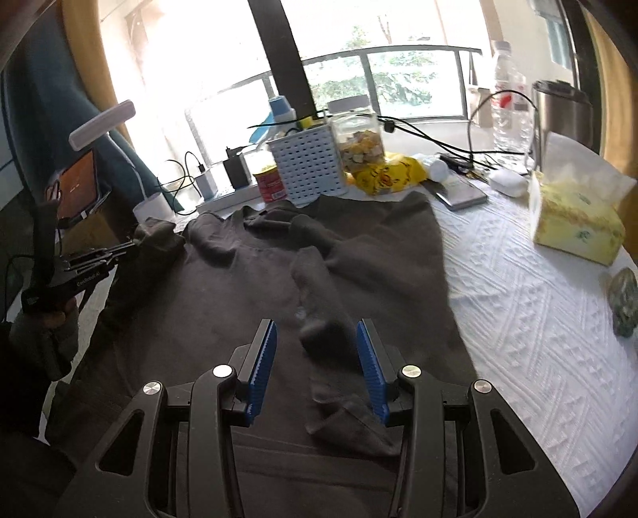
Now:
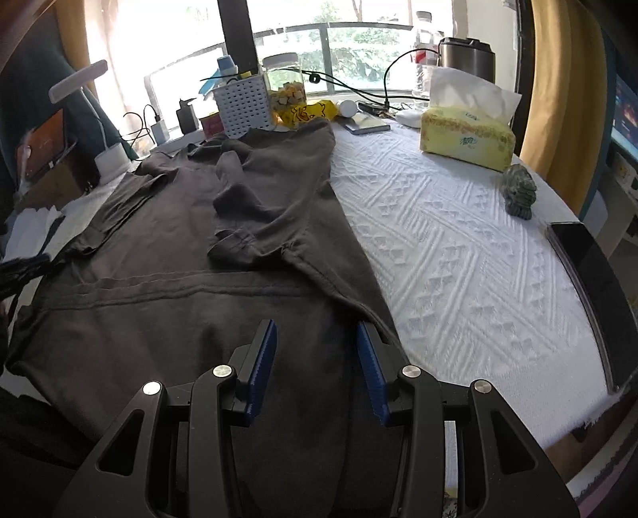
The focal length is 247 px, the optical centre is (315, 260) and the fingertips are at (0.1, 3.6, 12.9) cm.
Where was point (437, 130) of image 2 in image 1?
[555, 221]
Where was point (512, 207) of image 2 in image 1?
[620, 328]
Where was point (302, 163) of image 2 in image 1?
[412, 280]
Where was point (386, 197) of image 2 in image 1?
[514, 335]
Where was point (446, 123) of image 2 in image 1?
[566, 215]
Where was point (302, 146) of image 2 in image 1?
[403, 243]
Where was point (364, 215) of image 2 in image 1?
[494, 368]
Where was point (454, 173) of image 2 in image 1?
[570, 279]
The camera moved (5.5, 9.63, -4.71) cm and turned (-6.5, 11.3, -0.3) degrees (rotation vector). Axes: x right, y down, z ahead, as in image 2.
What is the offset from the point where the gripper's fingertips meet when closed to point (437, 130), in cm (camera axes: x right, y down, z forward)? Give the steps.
Match in image 1: (555, 221)
Lens distortion: too large to triangulate
Depth ≈ 23.1 cm
Right of the camera ≈ 14.1 cm
Down from the camera ≈ -15.1 cm
From the fingertips = (right, down, depth) − fingertips = (14.1, -15.1, 23.1) − (0.1, 3.6, 12.9) = (14.0, -18.7, 10.2) cm
Would closing now pinch that exact spot? no
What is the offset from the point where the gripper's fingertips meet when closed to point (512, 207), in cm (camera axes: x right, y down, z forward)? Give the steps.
Match in image 1: (620, 328)
Lens distortion: too large to triangulate
Depth ≈ 16.8 cm
Right of the camera ≈ 17.9 cm
Down from the camera ≈ -4.9 cm
From the fingertips = (right, down, depth) − fingertips = (17.9, -4.9, 16.8) − (0.1, 3.6, 12.9) = (17.8, -8.5, 3.9) cm
Would closing now pinch that exact spot? no
